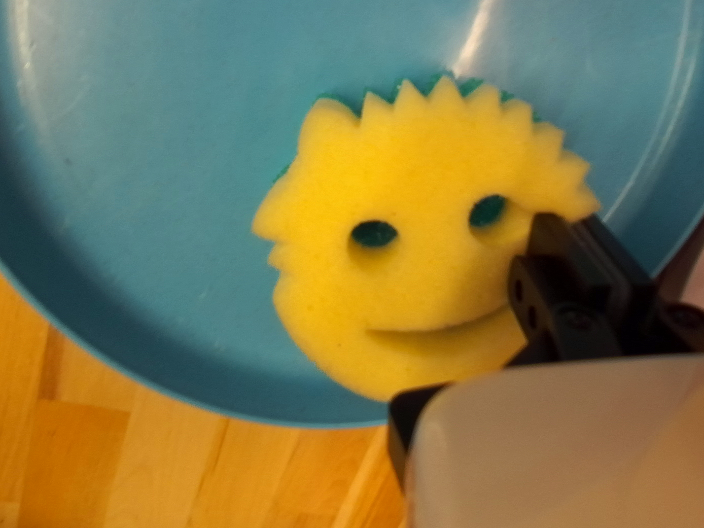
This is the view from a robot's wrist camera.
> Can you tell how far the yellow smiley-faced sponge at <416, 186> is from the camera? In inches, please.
I'd estimate 5.7 inches.
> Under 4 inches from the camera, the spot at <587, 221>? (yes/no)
no
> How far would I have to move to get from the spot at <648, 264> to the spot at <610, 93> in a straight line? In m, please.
Looks like 0.065 metres.
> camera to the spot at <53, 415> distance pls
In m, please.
Estimated at 0.209 metres.
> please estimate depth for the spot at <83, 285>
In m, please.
Close to 0.176 metres.
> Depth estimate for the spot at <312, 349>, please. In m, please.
Close to 0.163 metres.
